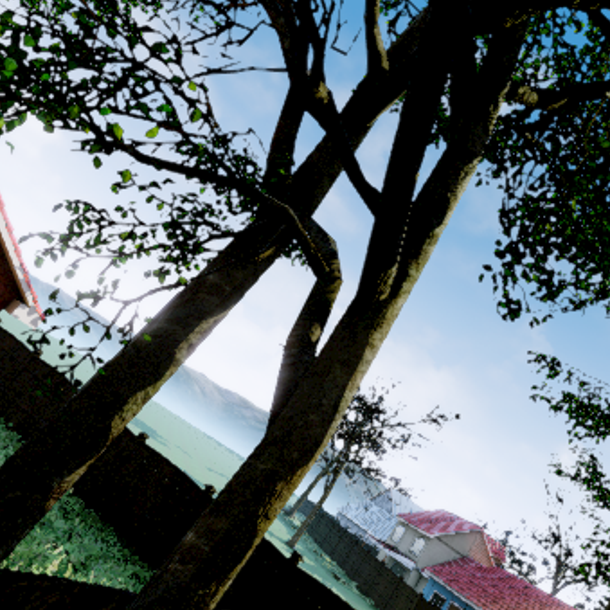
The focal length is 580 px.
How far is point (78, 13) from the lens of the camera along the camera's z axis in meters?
4.60

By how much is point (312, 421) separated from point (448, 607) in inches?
1633

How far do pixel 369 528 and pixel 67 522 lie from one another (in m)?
58.0

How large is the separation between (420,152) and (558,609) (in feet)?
132

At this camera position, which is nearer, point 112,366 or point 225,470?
point 112,366

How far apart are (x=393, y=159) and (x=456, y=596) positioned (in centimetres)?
4211

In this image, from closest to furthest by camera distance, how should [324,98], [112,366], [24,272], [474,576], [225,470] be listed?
1. [324,98]
2. [112,366]
3. [24,272]
4. [474,576]
5. [225,470]

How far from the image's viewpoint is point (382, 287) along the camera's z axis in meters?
4.13

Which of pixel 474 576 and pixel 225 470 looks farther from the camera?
pixel 225 470

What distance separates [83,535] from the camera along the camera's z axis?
1506cm

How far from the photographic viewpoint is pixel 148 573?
14.9 metres

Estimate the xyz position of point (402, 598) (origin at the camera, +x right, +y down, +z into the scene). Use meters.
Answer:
(6.35, 18.41, 35.20)

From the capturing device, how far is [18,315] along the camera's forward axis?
41.7 ft

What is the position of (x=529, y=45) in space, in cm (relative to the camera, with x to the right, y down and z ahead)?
(611, -693, 1480)

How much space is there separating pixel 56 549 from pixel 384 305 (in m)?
11.3

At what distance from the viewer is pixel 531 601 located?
118 ft

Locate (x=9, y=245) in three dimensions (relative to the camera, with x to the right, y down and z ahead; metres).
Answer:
(-5.52, -1.13, 12.09)

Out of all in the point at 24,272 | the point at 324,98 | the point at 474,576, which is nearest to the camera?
the point at 324,98

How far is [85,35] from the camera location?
16.0 feet

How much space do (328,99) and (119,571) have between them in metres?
13.0

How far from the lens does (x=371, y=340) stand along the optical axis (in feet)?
13.4

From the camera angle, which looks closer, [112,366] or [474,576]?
[112,366]

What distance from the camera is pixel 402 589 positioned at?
3579cm
